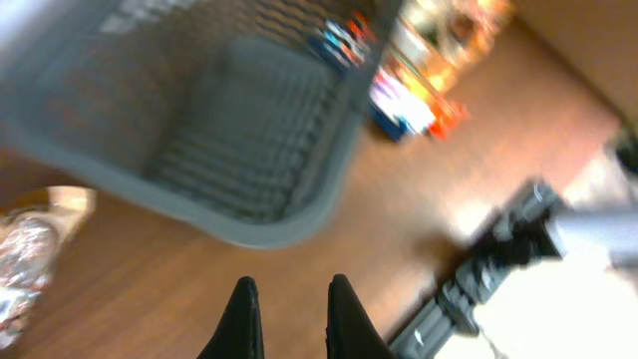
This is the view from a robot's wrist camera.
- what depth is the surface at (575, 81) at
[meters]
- From the viewpoint of this photo, the surface at (575, 81) is 0.792 meters away.
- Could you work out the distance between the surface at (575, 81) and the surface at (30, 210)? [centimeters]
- The Euclidean distance from the surface at (575, 81) to the surface at (30, 210) measures 112.9 centimeters.
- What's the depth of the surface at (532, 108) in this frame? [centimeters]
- The surface at (532, 108) sits 73.5 centimeters from the camera.
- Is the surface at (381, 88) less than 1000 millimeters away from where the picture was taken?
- Yes.
